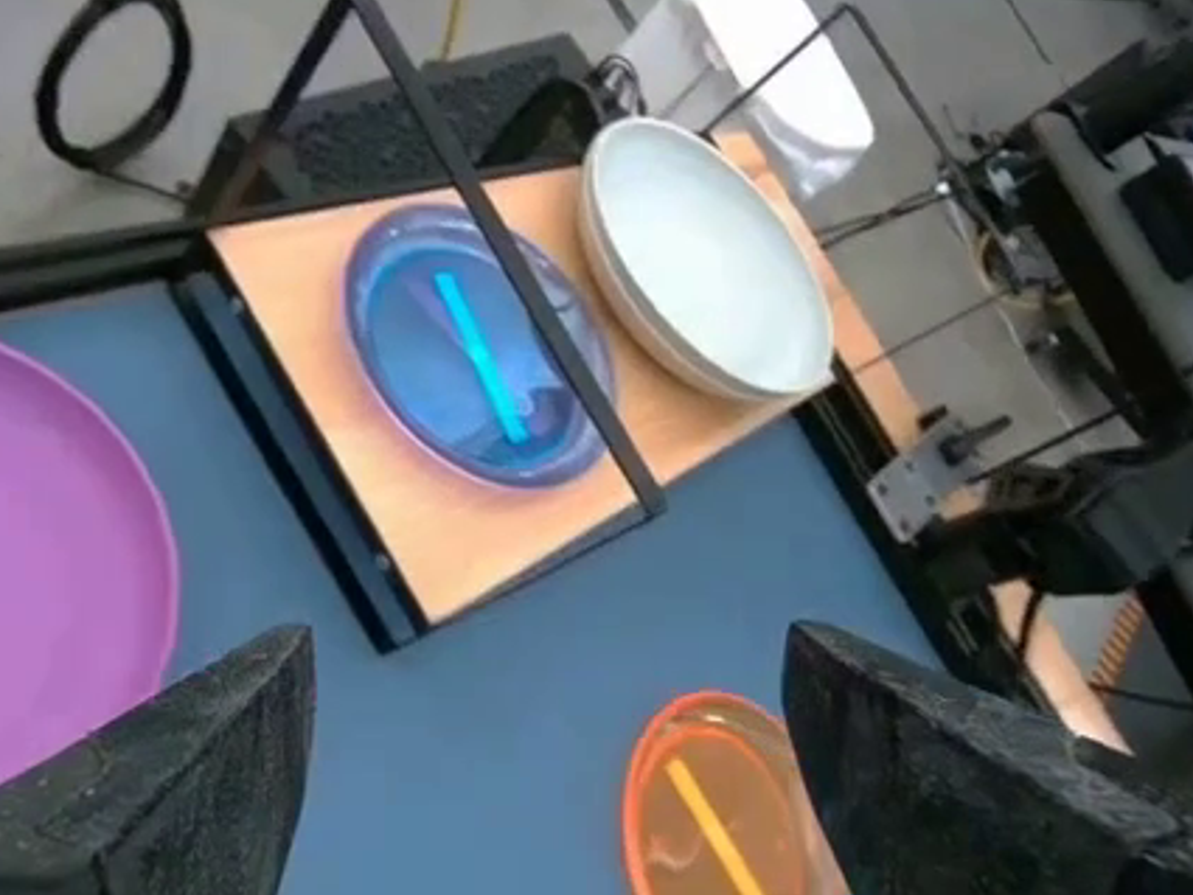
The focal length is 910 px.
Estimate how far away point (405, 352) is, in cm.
42.6
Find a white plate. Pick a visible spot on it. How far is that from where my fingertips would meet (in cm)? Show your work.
Where the fingertips would meet: at (566, 668), depth ≈ 11.0 cm
White plate: at (703, 253), depth ≈ 55.9 cm
Forward = object depth - fingertip depth = 55.9 - 11.0 = 44.9 cm
Right of the fingertips ≈ 12.6 cm
Down from the fingertips ≈ -17.7 cm
Straight-line distance = sqrt(forward^2 + right^2 + down^2) = sqrt(44.9^2 + 12.6^2 + (-17.7)^2) = 49.9 cm
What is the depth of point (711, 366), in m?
0.49
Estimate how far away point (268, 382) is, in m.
0.42
